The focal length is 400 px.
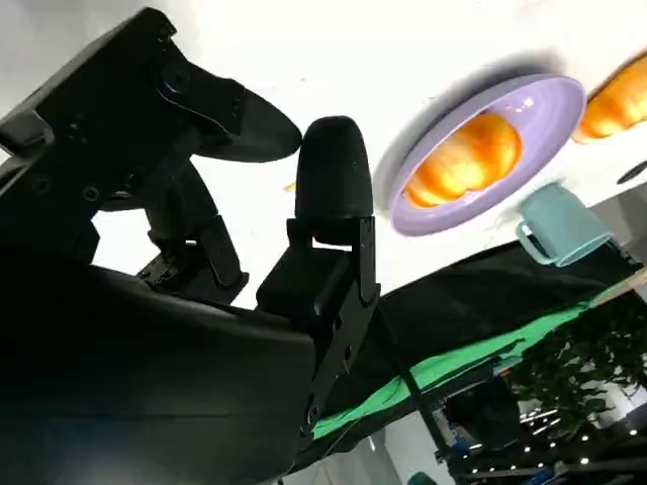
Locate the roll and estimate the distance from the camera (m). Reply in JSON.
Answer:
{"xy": [465, 158], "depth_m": 0.306}

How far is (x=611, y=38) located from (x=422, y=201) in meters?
0.20

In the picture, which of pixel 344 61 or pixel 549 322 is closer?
pixel 344 61

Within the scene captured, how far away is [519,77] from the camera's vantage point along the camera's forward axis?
284mm

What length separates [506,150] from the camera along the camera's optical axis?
11.98 inches

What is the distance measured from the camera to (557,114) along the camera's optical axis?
353 millimetres

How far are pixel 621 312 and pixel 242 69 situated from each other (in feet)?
14.85

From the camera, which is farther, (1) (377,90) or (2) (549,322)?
(2) (549,322)

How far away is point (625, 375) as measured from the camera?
367.7 cm

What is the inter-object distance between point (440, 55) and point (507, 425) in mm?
3494

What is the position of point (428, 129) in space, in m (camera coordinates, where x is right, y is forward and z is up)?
(0.082, 0.312, 0.092)

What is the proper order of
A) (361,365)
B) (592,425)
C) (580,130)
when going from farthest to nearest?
(592,425) → (361,365) → (580,130)

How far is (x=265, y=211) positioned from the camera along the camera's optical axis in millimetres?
311

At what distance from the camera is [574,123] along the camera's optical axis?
35.5 cm

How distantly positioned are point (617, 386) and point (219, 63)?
5.25 meters

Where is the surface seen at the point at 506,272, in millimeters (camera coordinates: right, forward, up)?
(479, 1036, -68)

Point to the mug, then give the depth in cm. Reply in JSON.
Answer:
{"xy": [562, 228], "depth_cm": 50.8}

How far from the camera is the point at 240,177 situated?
26.5cm

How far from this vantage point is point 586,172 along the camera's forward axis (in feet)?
1.81
